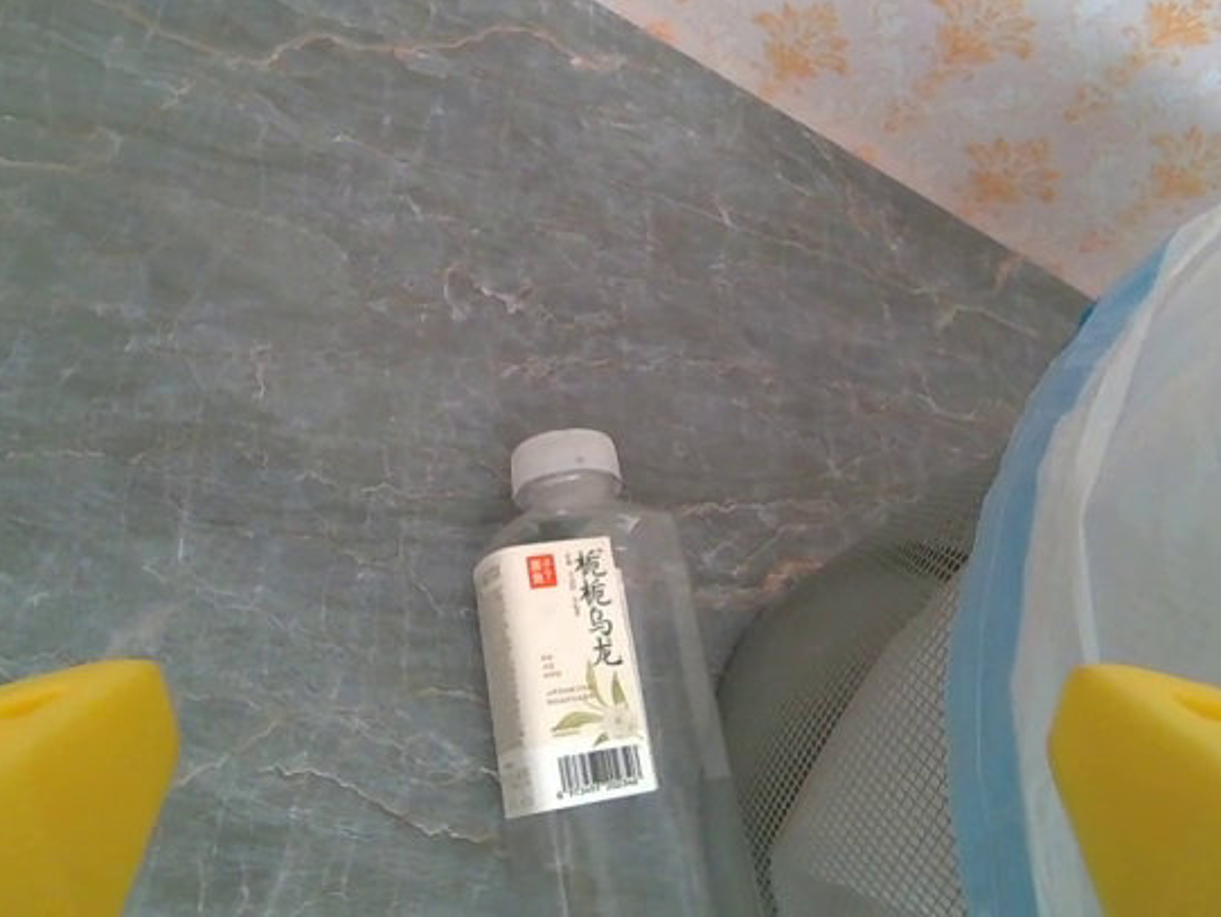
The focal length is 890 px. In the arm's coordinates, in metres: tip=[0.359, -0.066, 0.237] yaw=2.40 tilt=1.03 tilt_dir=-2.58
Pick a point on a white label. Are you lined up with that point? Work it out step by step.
White label: at (568, 708)
Where the gripper would land if lowered straight down: (329, 821)
Error right in the image ~ 0.061 m
Error up in the image ~ 0.030 m
Image right, in the arm's axes = (cos(yaw), sin(yaw)) = (cos(2.40), sin(2.40)) = (-0.737, 0.675)
Image up, in the arm's axes = (-sin(yaw), cos(yaw)) = (-0.675, -0.737)
Move = error right * image right + error up * image up = 0.061 * (-0.737, 0.675) + 0.030 * (-0.675, -0.737) = (-0.065, 0.019) m
Target = tip + move = (0.359, -0.066) + (-0.065, 0.019) = (0.294, -0.047) m
Length of the move = sqrt((-0.065)**2 + 0.019**2) = 0.068 m
Lined up (within 0.02 m)? 0.068 >= 0.02, so no
